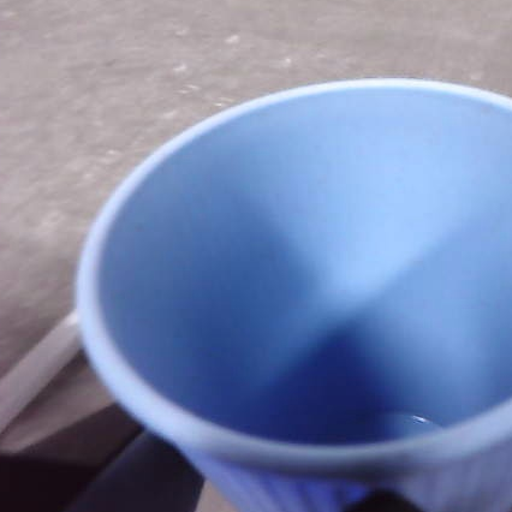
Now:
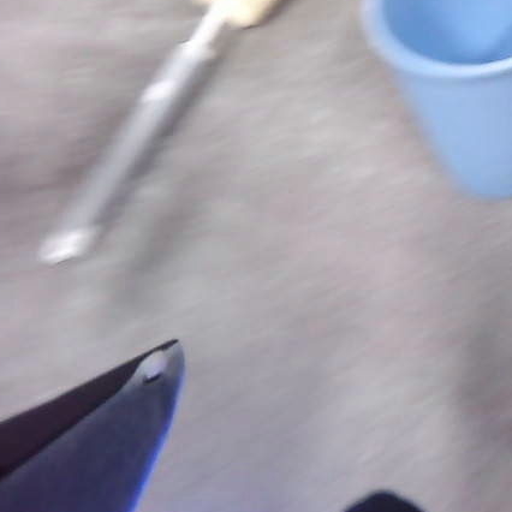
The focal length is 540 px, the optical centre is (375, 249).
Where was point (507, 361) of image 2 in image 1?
out of view
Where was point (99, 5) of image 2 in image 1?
[28, 194]
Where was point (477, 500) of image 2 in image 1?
out of view
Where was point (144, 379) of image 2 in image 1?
on the gripper
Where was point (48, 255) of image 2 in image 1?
out of view
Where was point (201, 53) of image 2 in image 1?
hidden
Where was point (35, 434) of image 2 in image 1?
on the gripper
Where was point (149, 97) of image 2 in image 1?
[68, 318]
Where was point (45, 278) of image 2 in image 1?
out of view
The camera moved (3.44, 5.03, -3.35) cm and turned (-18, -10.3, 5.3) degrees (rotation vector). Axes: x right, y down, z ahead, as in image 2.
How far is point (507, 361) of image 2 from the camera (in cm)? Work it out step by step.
In image 1: out of view, so can't triangulate
Depth: about 24.1 cm
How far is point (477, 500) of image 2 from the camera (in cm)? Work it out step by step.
In image 1: out of view, so can't triangulate
Depth: about 22.1 cm
